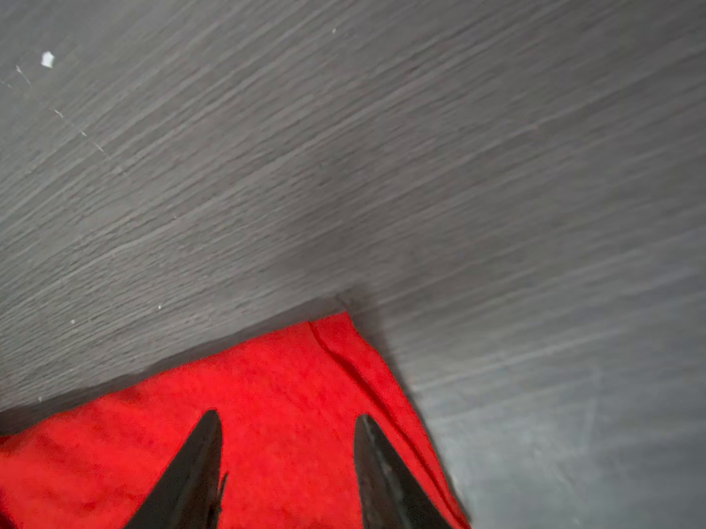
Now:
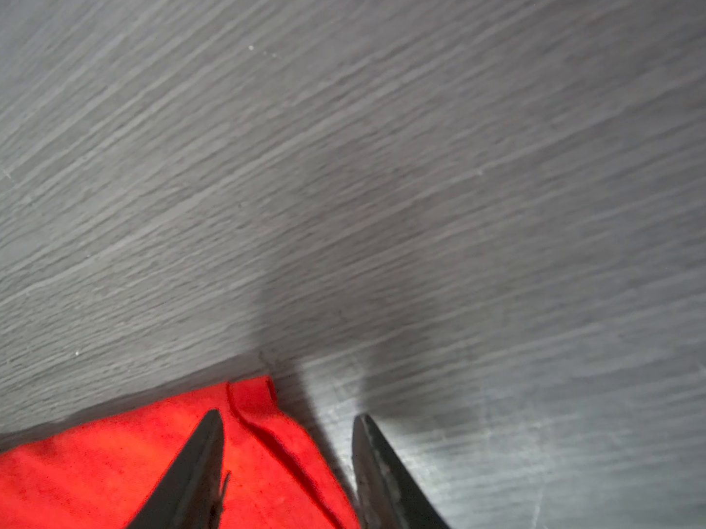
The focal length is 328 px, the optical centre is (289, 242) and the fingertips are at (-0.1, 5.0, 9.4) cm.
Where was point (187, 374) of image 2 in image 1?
[267, 319]
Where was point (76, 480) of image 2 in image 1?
[159, 421]
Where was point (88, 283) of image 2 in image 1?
[174, 241]
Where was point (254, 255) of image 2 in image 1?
[333, 207]
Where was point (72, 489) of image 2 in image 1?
[154, 430]
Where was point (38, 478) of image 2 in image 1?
[121, 422]
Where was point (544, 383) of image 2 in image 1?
[594, 302]
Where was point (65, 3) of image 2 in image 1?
out of view
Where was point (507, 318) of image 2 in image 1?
[560, 248]
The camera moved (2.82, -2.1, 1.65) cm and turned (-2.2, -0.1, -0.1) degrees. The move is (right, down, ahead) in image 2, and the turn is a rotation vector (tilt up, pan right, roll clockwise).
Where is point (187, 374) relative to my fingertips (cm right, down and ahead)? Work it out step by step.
Match in image 1: (267, 319)
Lens distortion: small
Without the rotation = (267, 319) rotated by (2.2, 0.1, 0.1) degrees = (268, 306)
Shift in x = 268 - 187 = 81 px
Pixels from centre = 268 - 289 = -21 px
Depth = (focal length * move right - pixels from centre * move ahead) / shift = (328 * 2.82 - (-21) * 1.65) / 81 = (924.96 - (-34.65)) / 81 = 959.61 / 81 = 11.8 cm
Right of the camera ≈ -3.7 cm
Down from the camera ≈ 4.5 cm
Offset = (right, down, depth) - fingertips = (-3.7, 4.5, 11.8) - (-0.1, 5.0, 9.4) = (-3.6, -0.5, 2.4) cm
Between the fingers? no
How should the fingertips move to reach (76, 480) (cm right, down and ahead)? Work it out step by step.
Match in image 1: (159, 421)
Lens distortion: small
Without the rotation = (159, 421) rotated by (2.2, 0.1, 0.1) degrees = (162, 405)
Shift in x = 162 - 76 = 86 px
Pixels from centre = 162 - 289 = -127 px
Depth = (focal length * move right - pixels from centre * move ahead) / shift = (328 * 2.82 - (-127) * 1.65) / 86 = (924.96 - (-209.55)) / 86 = 1134.51 / 86 = 13.2 cm
Right of the camera ≈ -8.5 cm
Down from the camera ≈ 8.9 cm
Offset = (right, down, depth) - fingertips = (-8.5, 8.9, 13.2) - (-0.1, 5.0, 9.4) = (-8.4, 3.9, 3.8) cm
Between the fingers? no
